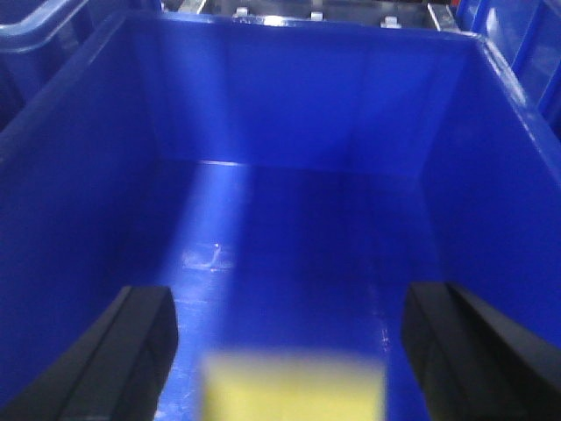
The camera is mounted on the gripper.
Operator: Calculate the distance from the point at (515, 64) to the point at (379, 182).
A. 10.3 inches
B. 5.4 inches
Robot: A. 10.3 inches
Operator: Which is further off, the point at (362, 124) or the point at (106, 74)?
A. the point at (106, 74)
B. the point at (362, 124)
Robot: B. the point at (362, 124)
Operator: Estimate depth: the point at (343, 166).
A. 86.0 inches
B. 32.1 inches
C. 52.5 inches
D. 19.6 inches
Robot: D. 19.6 inches
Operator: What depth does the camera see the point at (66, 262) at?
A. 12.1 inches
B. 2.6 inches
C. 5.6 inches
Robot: A. 12.1 inches
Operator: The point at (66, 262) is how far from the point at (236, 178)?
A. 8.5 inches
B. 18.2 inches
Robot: A. 8.5 inches
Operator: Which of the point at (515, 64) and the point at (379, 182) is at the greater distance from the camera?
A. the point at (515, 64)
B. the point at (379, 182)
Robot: A. the point at (515, 64)
